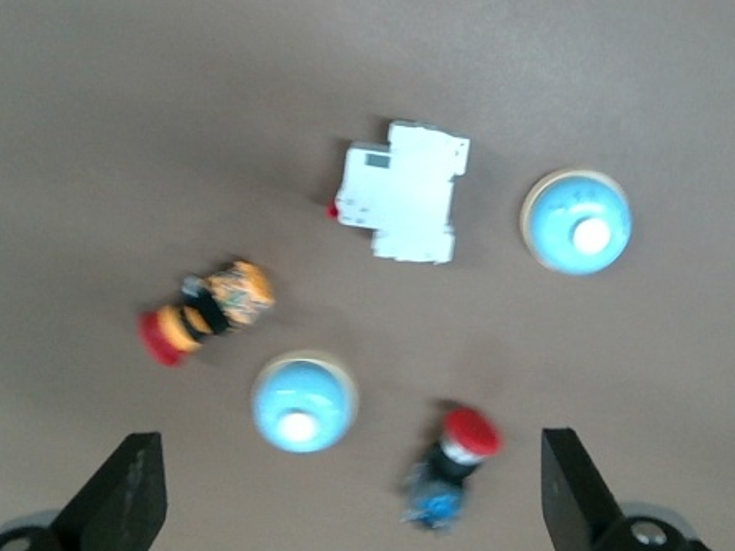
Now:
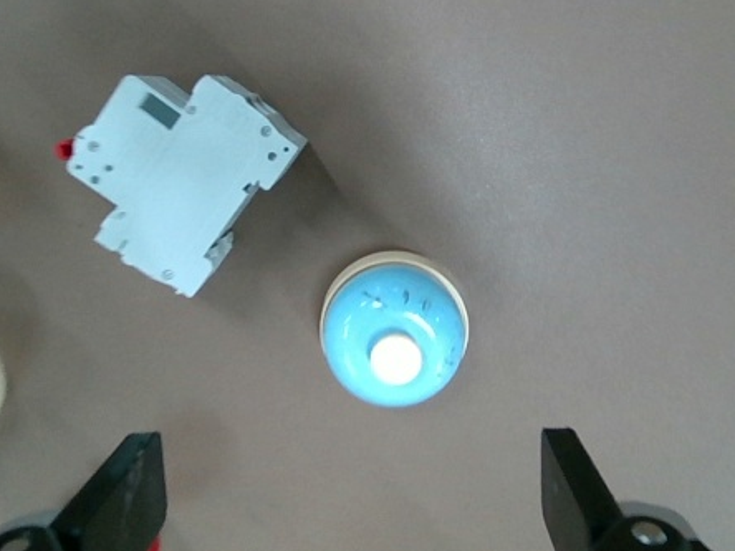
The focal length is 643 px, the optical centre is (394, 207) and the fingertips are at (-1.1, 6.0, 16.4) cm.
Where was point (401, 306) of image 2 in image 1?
[577, 203]
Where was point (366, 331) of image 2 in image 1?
[563, 230]
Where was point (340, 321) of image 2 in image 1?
[542, 233]
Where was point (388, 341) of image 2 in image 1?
[580, 228]
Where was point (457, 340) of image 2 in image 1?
[621, 206]
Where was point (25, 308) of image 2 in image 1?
[343, 324]
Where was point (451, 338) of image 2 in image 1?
[617, 207]
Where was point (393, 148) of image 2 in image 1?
[519, 109]
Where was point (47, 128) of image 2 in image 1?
[303, 208]
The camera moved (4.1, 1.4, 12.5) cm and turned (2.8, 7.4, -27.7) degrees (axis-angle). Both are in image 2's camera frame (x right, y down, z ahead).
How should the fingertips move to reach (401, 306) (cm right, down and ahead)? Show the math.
Match in image 1: (577, 203)
Lens distortion: small
Corrected for the turn = (577, 203) rotated by (-2.8, -7.4, 27.7) degrees = (468, 297)
Parallax in x = 468 - 401 = 67 px
Pixels from centre = 468 - 394 = 74 px
Depth = (focal length × move right - pixels from centre × move ahead) / parallax = (643 × 4.1 - 74 × 12.5) / 67 = (2636.3 - 925) / 67 = 1711.3 / 67 = 25.5 cm
Right of the camera = (x - centre x) × depth / focal length = (401 - 394) × 25.5 / 643 = 0.3 cm
Down from the camera = (y - centre y) × depth / focal length = (306 - 207) × 25.5 / 643 = 3.9 cm
Offset = (right, down, depth) - fingertips = (0.3, 3.9, 25.5) - (-1.1, 6.0, 16.4) = (1.4, -2.1, 9.1) cm
Between the fingers? no
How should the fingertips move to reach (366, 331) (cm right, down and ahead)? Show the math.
Match in image 1: (563, 230)
Lens distortion: small
Corrected for the turn = (563, 230) rotated by (-2.8, -7.4, 27.7) degrees = (444, 315)
Parallax in x = 444 - 366 = 78 px
Pixels from centre = 444 - 394 = 50 px
Depth = (focal length × move right - pixels from centre × move ahead) / parallax = (643 × 4.1 - 50 × 12.5) / 78 = (2636.3 - 625) / 78 = 2011.3 / 78 = 25.8 cm
Right of the camera = (x - centre x) × depth / focal length = (366 - 394) × 25.8 / 643 = -1.1 cm
Down from the camera = (y - centre y) × depth / focal length = (331 - 207) × 25.8 / 643 = 5.0 cm
Offset = (right, down, depth) - fingertips = (-1.1, 5.0, 25.8) - (-1.1, 6.0, 16.4) = (0.0, -1.0, 9.4) cm
Between the fingers? no
